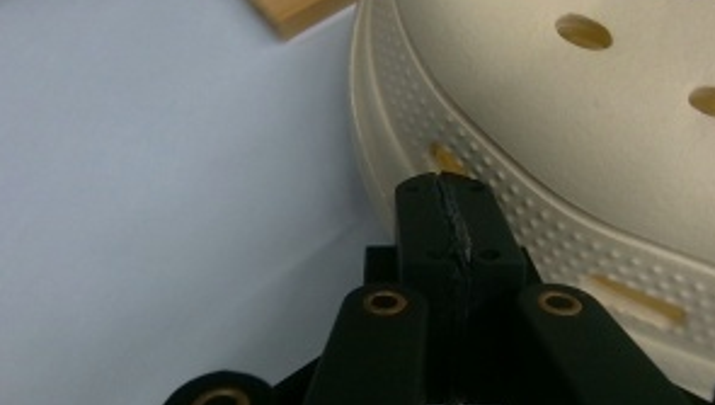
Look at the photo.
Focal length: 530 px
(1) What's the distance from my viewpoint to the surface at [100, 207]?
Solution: ~15.3 cm.
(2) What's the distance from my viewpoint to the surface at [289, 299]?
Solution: ~13.9 cm.
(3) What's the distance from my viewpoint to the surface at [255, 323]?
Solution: ~13.7 cm.
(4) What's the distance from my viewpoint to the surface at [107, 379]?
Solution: ~13.4 cm.
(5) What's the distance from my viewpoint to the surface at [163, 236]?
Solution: ~14.8 cm.
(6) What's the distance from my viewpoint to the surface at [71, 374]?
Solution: ~13.5 cm.
